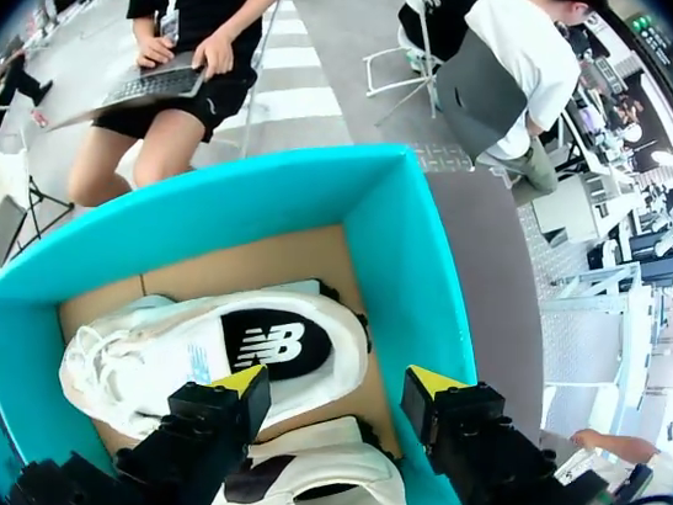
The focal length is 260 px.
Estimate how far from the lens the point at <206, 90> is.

Approximately 43.4cm.

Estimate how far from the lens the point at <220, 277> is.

Approximately 22.2cm.

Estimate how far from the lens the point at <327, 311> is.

Approximately 13.4cm.

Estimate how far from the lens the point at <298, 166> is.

Approximately 12.3cm.

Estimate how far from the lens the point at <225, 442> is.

Approximately 5.8cm.

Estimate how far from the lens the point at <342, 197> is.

Approximately 18.7cm.

